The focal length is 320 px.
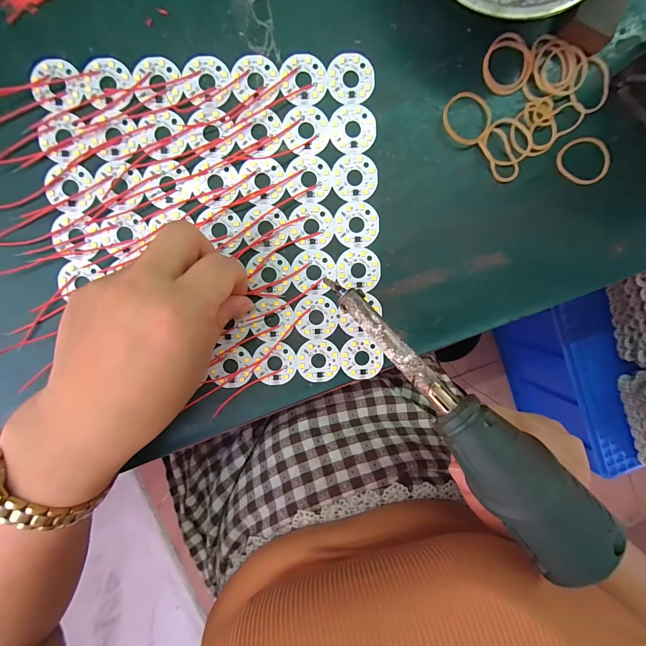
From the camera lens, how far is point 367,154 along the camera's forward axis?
215 millimetres

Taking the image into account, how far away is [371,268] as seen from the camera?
22.3 centimetres

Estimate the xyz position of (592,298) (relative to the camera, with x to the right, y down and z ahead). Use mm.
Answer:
(610, -55, 728)

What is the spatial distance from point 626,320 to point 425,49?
79.2 centimetres

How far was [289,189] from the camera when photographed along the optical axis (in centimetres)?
21.5

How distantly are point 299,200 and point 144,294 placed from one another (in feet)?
0.389

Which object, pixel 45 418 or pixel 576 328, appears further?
pixel 576 328

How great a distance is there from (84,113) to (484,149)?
0.853 feet

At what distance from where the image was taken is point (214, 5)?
0.656 feet

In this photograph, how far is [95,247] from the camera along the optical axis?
0.697 feet

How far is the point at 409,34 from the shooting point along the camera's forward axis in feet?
0.687

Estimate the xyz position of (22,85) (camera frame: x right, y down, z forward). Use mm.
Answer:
(-185, -147, 198)

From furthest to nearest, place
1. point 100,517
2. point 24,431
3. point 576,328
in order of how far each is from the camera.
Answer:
point 576,328, point 100,517, point 24,431

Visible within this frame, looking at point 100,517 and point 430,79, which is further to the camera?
point 100,517

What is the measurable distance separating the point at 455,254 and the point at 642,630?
218mm

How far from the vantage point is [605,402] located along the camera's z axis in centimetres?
76.5

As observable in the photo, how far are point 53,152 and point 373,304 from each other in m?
0.228

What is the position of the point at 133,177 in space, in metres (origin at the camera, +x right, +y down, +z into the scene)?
(-0.123, -0.095, 0.209)

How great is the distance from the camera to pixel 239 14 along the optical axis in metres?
0.202

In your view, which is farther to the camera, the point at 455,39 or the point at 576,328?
the point at 576,328

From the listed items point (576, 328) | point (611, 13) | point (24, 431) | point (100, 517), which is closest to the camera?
point (24, 431)

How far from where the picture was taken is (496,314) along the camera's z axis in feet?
0.753

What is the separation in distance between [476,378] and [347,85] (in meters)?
1.020
